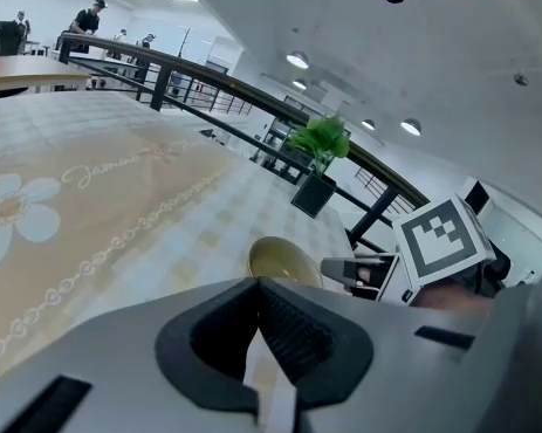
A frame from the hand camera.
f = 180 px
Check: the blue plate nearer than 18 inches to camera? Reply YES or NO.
I can't see the blue plate here.

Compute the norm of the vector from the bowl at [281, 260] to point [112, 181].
Around 12.8 inches

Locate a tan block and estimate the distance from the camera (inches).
This photo doesn't show any tan block.

